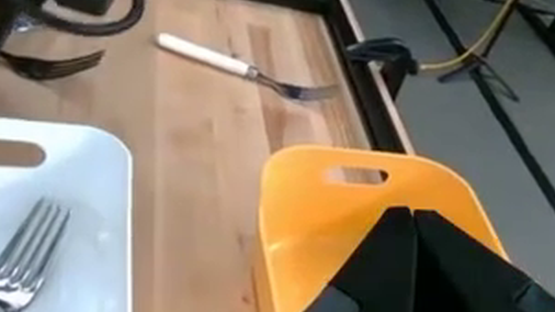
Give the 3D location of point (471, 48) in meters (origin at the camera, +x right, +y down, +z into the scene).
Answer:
(0.933, -0.517, 2.755)

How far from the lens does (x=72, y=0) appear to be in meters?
0.388

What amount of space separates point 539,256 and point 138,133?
5.572 ft

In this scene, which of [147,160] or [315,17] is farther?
[315,17]

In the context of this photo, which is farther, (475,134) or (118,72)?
(475,134)

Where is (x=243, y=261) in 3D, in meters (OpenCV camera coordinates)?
(-0.021, 0.069, 0.400)

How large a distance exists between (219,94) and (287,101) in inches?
2.44

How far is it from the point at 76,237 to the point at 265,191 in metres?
0.106

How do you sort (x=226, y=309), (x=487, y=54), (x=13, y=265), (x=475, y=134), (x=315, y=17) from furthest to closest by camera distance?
1. (x=487, y=54)
2. (x=475, y=134)
3. (x=315, y=17)
4. (x=226, y=309)
5. (x=13, y=265)

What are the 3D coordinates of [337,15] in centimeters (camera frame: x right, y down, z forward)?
(6.9, -16.0, 67.0)

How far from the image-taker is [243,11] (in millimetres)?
644

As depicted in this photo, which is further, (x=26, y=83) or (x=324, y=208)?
(x=26, y=83)

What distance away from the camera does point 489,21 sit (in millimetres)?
3176

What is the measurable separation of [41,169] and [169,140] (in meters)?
0.137

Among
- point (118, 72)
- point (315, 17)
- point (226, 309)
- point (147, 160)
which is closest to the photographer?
point (226, 309)

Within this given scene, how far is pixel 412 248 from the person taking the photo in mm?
84

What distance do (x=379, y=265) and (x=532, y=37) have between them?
3.484m

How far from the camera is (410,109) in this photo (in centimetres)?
227.0

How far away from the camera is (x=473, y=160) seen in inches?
83.65

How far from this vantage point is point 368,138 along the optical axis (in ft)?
1.763

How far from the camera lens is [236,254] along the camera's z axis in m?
0.402

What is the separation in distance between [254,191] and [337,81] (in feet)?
0.627

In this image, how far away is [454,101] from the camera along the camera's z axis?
2.410m
